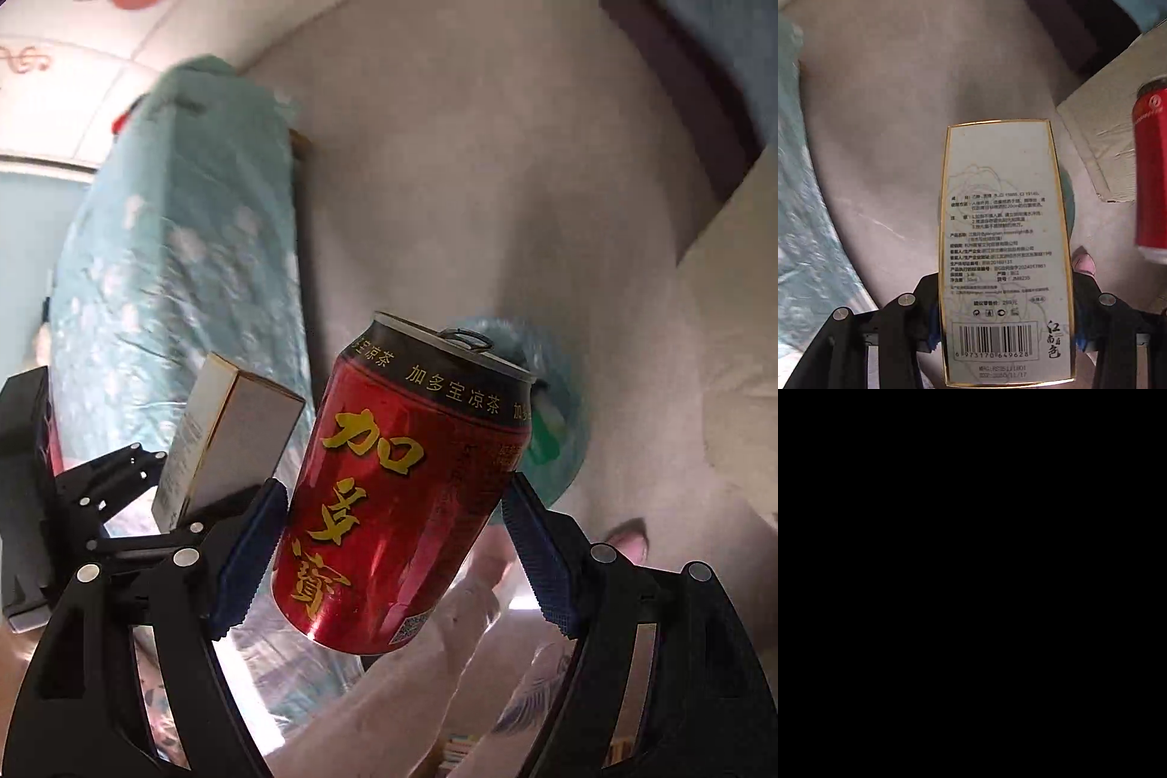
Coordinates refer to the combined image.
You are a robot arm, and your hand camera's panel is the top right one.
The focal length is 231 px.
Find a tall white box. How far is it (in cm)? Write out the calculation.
Location: (1003, 212)
Endpoints: (939, 257), (1070, 251)
Span in pixels = √((1070 - 939)² + (257 - 251)²) = 131 px
True span ≈ 4.9 cm
Depth = focal length × true span / span in pixels = 231 × 4.9 / 131 = 8.6 cm
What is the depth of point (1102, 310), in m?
0.071
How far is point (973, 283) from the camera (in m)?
0.078
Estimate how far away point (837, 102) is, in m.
0.526
